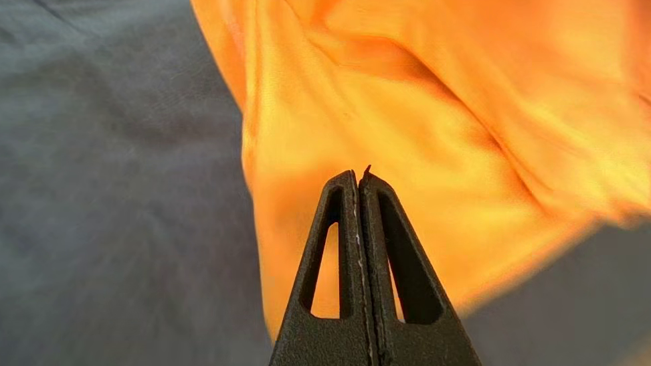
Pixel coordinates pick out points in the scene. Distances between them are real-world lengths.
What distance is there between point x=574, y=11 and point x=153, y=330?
about 18.7cm
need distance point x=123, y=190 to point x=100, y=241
about 1.9cm
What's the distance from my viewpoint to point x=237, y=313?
about 15.1cm
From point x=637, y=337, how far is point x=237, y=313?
about 19.3cm
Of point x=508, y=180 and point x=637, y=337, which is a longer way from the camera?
point x=637, y=337
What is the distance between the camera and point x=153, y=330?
about 14.4cm
